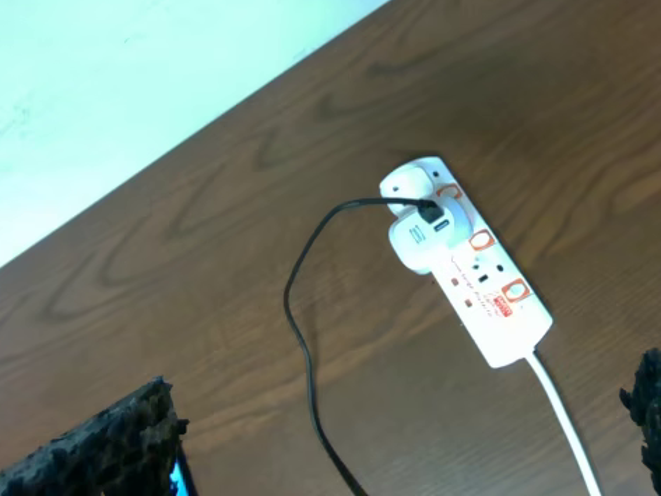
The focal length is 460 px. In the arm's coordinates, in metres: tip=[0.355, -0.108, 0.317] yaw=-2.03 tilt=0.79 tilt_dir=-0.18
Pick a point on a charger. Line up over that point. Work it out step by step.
Charger: pixel (419, 245)
Where the gripper would land: (489, 397)
Offset right in the picture ≈ -0.047 m
Offset up in the picture ≈ 0.123 m
Picture right, in the arm's axes = (cos(yaw), sin(yaw)) = (cos(-2.03), sin(-2.03)) = (-0.443, -0.896)
Picture up, in the arm's axes = (-sin(yaw), cos(yaw)) = (0.896, -0.443)
Move = offset right × picture right + offset up × picture up = -0.047 × (-0.443, -0.896) + 0.123 × (0.896, -0.443) = (0.131, -0.012) m
New position = tip + move = (0.355, -0.108) + (0.131, -0.012) = (0.486, -0.120) m
Distance to move = √(0.131² + (-0.012)²) = 0.132 m
Lined up before moving (within 0.02 m)? 0.132 ≥ 0.02, so no
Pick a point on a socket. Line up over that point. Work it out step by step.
Socket: pixel (498, 292)
Where the gripper would land: (489, 397)
Offset right in the picture ≈ 0.014 m
Offset up in the picture ≈ 0.085 m
Picture right, in the arm's axes = (cos(yaw), sin(yaw)) = (cos(-2.03), sin(-2.03)) = (-0.443, -0.896)
Picture up, in the arm's axes = (-sin(yaw), cos(yaw)) = (0.896, -0.443)
Move = offset right × picture right + offset up × picture up = 0.014 × (-0.443, -0.896) + 0.085 × (0.896, -0.443) = (0.070, -0.050) m
New position = tip + move = (0.355, -0.108) + (0.070, -0.050) = (0.425, -0.158) m
Distance to move = √(0.070² + (-0.050)²) = 0.086 m
Lined up before moving (within 0.02 m)? 0.086 ≥ 0.02, so no
